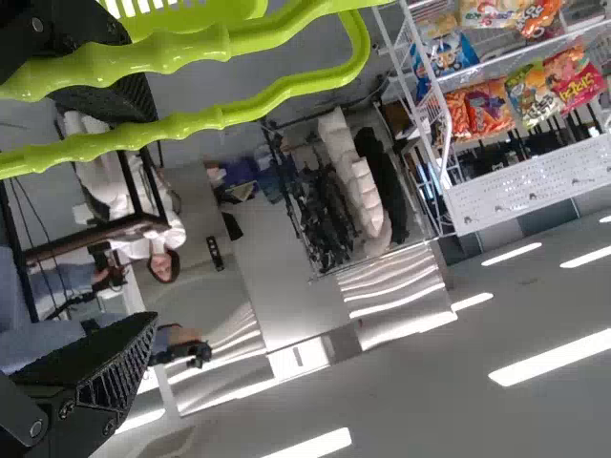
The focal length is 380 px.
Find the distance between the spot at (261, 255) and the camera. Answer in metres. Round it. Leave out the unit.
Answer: 5.10
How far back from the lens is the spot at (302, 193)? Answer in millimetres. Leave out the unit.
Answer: 3331
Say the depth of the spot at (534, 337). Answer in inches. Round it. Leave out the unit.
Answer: 135
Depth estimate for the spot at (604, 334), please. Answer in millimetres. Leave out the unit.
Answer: 2861
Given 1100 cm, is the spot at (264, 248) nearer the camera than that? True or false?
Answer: True.
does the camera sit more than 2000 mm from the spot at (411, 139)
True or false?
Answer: True.
